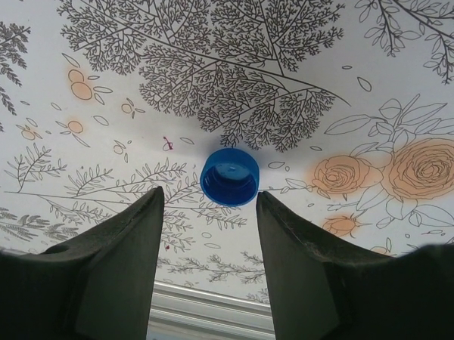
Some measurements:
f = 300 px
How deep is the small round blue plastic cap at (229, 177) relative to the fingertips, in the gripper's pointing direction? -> 0.7in.
